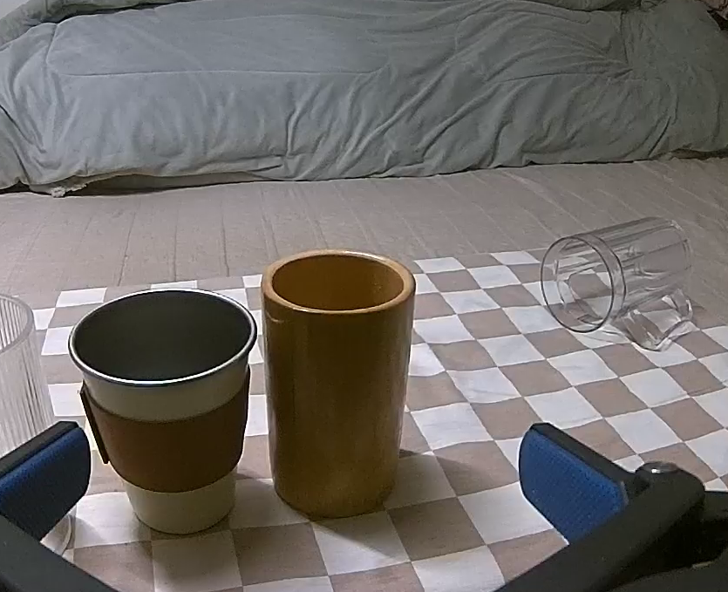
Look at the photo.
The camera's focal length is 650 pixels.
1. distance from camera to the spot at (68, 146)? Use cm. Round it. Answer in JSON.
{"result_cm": 95}
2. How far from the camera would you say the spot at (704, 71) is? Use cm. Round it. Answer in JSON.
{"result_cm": 132}
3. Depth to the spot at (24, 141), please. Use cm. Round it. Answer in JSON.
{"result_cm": 94}
